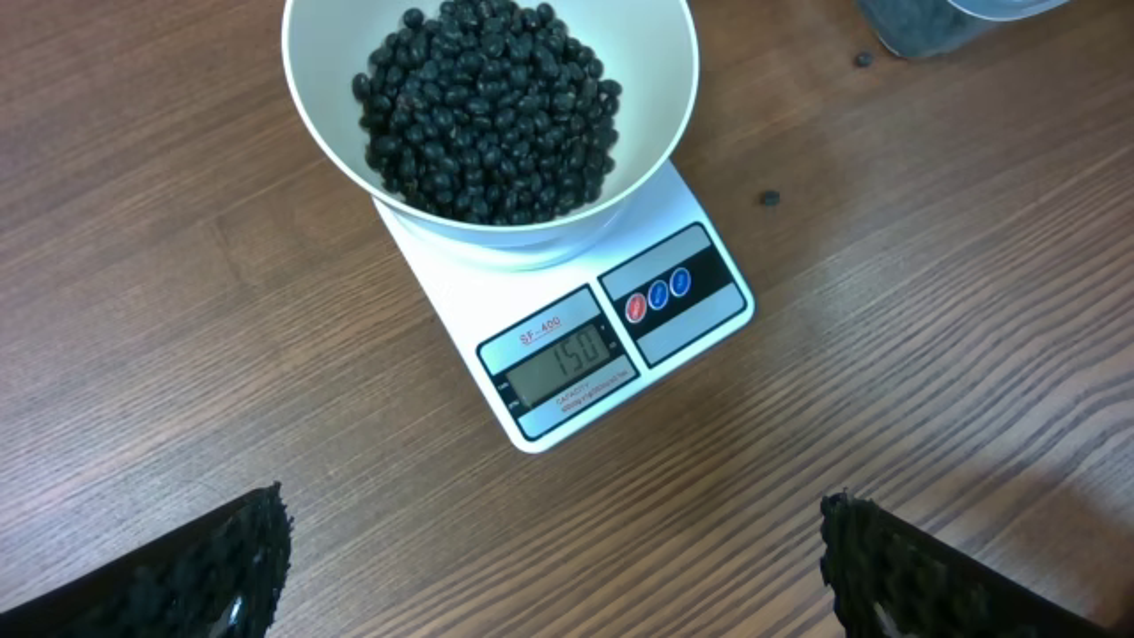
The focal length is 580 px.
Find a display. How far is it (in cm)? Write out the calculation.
Pixel: (576, 355)
Endpoints: (515, 392), (601, 339)
Apparent span = √((601 − 515)² + (392 − 339)²) = 101 px
Actual span ≈ 5.1 cm
Depth = focal length × actual span ÷ apparent span = 580 × 5.1 ÷ 101 = 29.3 cm
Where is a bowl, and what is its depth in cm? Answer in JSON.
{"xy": [640, 34], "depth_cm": 27.4}
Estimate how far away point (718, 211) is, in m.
0.343
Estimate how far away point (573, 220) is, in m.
0.219
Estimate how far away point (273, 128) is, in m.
0.319
